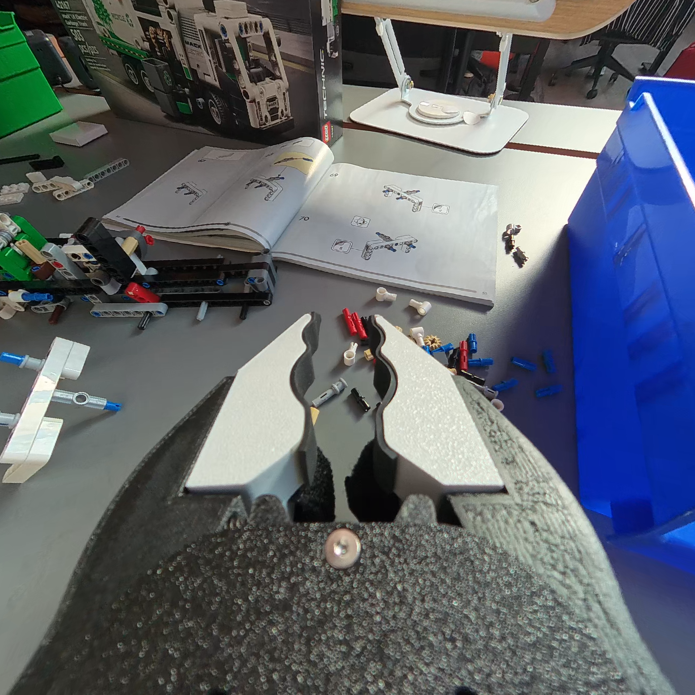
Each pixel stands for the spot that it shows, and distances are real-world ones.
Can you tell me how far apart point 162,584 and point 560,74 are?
13.956 ft

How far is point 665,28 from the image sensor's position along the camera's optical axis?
6.785 feet

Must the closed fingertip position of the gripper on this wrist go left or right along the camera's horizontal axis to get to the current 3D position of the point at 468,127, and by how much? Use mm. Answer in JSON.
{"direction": "right", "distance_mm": 166}

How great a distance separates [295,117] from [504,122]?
291 millimetres

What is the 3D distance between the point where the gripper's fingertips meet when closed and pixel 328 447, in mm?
75

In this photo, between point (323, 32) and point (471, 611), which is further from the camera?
point (323, 32)

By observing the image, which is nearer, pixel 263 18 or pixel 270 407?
pixel 270 407

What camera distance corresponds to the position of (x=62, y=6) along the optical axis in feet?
1.154

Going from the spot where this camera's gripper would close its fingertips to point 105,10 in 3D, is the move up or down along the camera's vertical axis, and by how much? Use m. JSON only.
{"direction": "up", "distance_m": 0.374}

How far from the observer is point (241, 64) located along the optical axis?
32.6 centimetres

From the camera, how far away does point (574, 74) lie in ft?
9.013

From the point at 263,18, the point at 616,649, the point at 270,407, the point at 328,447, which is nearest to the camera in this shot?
the point at 616,649

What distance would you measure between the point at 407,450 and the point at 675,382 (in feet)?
0.370

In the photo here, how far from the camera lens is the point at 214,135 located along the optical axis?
0.408 meters

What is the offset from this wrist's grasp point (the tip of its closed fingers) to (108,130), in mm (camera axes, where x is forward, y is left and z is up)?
(271, 345, 300)

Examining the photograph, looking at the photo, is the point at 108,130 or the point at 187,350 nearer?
the point at 187,350

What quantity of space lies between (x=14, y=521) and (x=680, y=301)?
32.1 cm

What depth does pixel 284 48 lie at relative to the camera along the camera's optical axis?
0.299m

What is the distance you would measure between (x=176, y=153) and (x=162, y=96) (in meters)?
0.090

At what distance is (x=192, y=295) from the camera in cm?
22.6

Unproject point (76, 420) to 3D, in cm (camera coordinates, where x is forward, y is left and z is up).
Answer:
(17.8, 16.6, -4.4)

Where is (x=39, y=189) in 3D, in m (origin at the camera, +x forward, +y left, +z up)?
(0.326, 0.343, 0.176)

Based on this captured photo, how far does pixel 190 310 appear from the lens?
0.227 metres

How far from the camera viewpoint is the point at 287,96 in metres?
0.333

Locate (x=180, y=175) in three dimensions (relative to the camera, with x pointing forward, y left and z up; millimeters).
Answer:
(341, 195, 202)

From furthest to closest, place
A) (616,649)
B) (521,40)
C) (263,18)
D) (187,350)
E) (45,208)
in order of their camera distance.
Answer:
(521,40) > (45,208) > (263,18) > (187,350) > (616,649)

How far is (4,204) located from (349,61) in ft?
4.273
